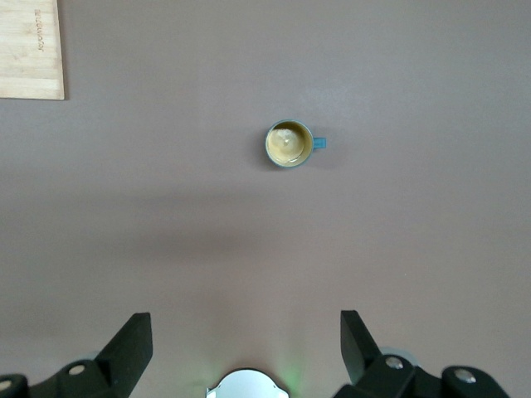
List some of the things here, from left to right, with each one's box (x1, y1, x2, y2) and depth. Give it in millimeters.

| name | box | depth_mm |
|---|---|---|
| wooden board | [0, 0, 64, 100] | 596 |
| blue mug | [265, 119, 326, 167] | 629 |

